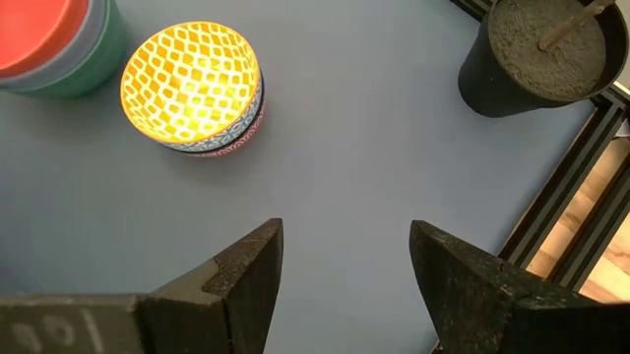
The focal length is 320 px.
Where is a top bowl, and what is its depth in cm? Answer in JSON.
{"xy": [191, 77], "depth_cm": 31.3}
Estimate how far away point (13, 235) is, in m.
0.32
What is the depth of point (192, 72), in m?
0.31
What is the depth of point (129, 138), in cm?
33.4
